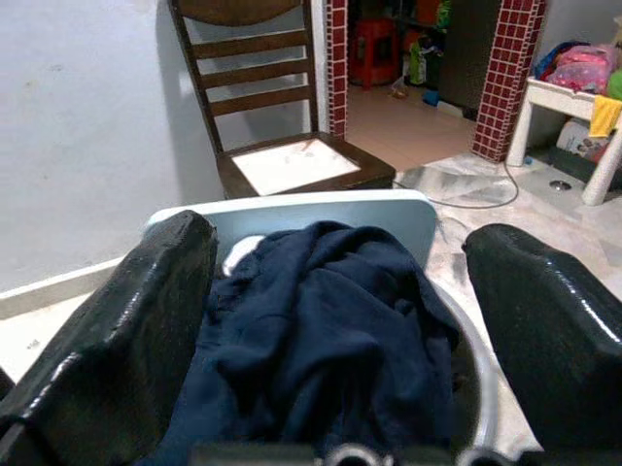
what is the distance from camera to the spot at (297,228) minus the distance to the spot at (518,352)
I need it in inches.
17.7 inches more distance.
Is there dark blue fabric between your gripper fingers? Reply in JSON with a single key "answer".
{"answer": "yes"}
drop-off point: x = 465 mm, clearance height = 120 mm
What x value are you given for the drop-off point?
465 mm
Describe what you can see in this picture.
Two black gripper fingers reach toward a pale container holding dark navy fabric, with a wooden chair by a white wall and a doorway edged in red tiles behind it.
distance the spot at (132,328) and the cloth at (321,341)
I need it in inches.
Close to 8.0 inches.
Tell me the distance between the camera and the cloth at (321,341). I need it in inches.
About 9.9 inches.
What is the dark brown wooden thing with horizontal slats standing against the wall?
It is a wooden chair.
